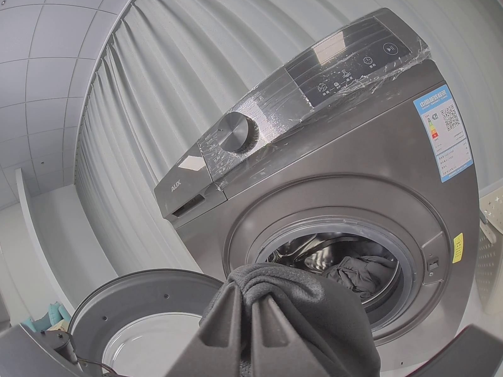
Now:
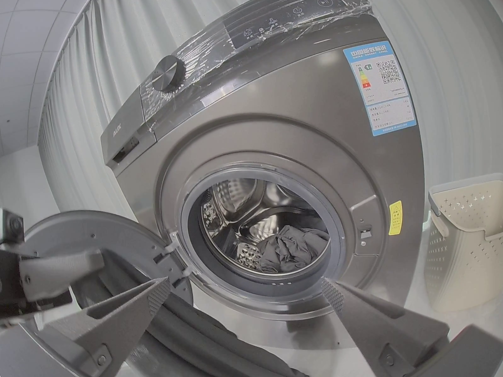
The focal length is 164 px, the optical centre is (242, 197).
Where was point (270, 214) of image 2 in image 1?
[325, 246]
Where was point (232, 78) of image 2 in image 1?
[311, 138]
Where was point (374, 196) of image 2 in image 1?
[441, 232]
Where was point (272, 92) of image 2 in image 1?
[353, 152]
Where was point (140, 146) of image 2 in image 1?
[207, 203]
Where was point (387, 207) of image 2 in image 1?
[452, 240]
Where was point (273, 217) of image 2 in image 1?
[328, 247]
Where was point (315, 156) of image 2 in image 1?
[393, 206]
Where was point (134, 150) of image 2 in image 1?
[198, 206]
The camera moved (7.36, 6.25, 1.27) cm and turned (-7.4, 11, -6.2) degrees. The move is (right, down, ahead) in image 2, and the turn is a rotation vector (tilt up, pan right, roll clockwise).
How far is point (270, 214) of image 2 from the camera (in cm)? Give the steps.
Match in image 1: (325, 246)
Lens distortion: too large to triangulate
Estimated depth ~ 58.9 cm
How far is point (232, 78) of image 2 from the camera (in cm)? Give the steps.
Match in image 1: (311, 138)
Lens distortion: too large to triangulate
Estimated depth ~ 18.5 cm
